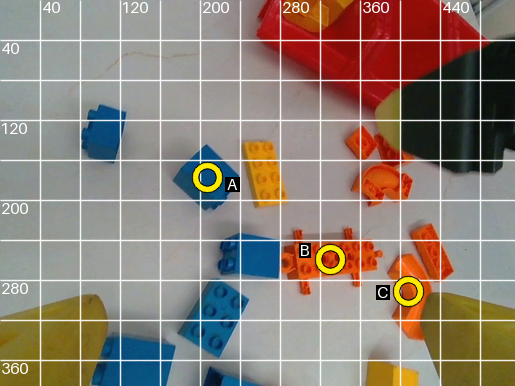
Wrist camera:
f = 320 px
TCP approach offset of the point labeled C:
19.0 cm
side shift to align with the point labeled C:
15.9 cm right
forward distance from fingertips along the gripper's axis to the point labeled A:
16.1 cm
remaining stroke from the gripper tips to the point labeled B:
17.2 cm
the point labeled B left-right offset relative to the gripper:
6.6 cm right
